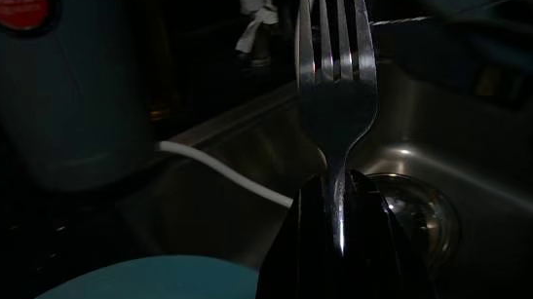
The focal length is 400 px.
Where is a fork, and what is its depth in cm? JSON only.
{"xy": [337, 93], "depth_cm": 10.9}
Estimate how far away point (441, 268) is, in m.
0.48
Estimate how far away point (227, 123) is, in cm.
44.5
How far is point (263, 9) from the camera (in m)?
0.47
